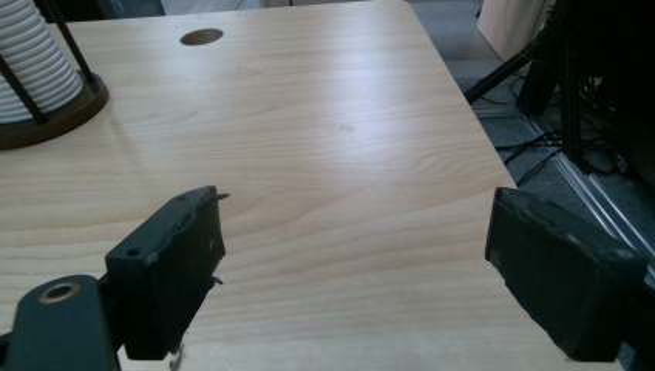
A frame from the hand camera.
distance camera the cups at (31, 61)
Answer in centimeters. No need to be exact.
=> 24 centimeters
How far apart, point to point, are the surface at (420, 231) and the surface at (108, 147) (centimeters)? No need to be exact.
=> 22 centimeters
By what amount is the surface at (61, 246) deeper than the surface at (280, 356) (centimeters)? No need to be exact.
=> 5 centimeters
